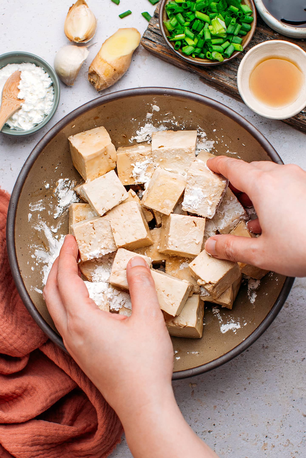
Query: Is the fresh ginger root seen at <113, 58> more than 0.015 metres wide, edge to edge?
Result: yes
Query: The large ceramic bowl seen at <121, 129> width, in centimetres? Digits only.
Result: 27.7
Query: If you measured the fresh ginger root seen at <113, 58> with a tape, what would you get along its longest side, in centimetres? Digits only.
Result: 7.2
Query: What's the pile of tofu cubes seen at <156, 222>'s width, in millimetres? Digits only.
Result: 213
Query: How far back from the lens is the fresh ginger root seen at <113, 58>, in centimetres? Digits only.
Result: 49.6
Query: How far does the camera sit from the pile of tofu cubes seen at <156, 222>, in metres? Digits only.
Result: 0.489
